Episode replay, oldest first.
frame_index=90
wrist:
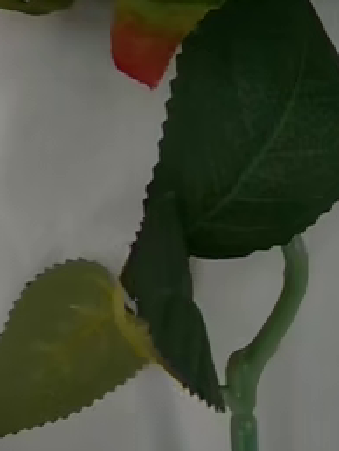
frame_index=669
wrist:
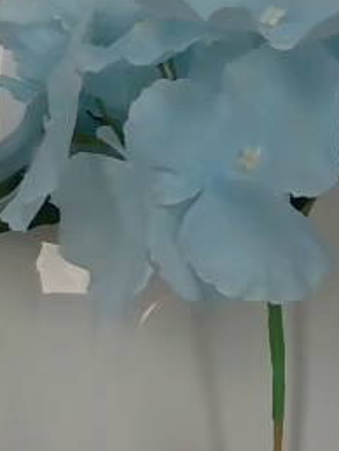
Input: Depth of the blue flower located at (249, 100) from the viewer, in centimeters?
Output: approximately 15.3 centimetres
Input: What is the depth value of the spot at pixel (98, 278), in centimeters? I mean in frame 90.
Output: approximately 15.5 centimetres
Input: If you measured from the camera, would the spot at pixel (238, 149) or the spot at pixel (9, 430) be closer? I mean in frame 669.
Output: the spot at pixel (238, 149)
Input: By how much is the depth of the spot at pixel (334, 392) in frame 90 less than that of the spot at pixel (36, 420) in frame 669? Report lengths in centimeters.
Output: 8.4 centimetres
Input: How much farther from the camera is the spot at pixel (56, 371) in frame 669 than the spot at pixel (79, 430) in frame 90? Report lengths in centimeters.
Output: 8.7 centimetres
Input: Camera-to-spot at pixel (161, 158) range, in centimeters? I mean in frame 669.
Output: approximately 15.4 centimetres
